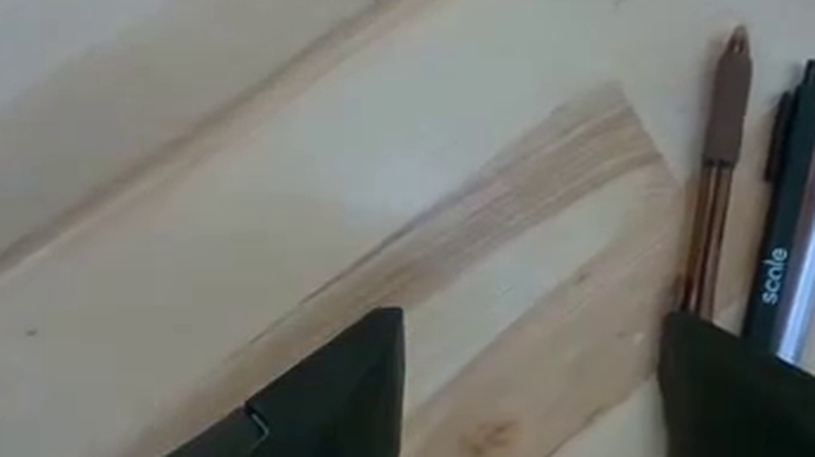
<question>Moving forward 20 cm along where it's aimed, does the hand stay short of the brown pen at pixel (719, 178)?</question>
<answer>no</answer>
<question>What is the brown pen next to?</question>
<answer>The brown pen is next to a black pen on the wooden surface.</answer>
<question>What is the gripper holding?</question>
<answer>Nothing.</answer>
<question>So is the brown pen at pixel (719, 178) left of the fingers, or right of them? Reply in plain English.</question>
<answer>Hmm, right.</answer>
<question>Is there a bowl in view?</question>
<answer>No, there isn't.</answer>
